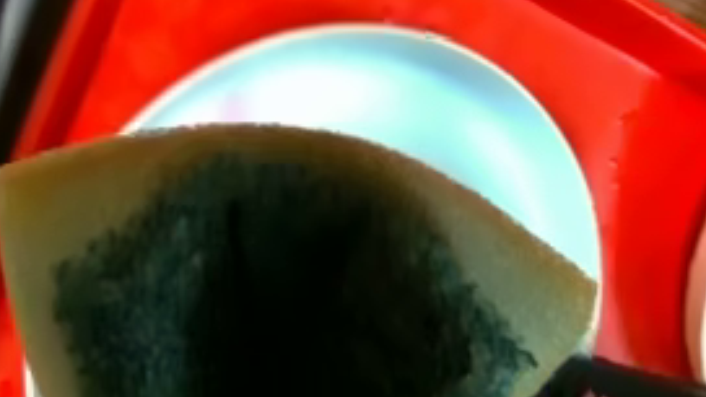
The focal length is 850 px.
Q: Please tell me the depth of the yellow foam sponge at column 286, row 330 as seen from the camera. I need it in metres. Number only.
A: 0.073
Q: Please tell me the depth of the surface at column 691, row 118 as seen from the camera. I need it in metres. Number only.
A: 0.317
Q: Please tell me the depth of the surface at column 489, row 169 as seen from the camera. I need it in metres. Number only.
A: 0.278
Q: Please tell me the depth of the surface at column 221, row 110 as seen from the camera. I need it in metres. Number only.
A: 0.236
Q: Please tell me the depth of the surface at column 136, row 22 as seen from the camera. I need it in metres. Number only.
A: 0.226
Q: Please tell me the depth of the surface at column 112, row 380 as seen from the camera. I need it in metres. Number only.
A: 0.070
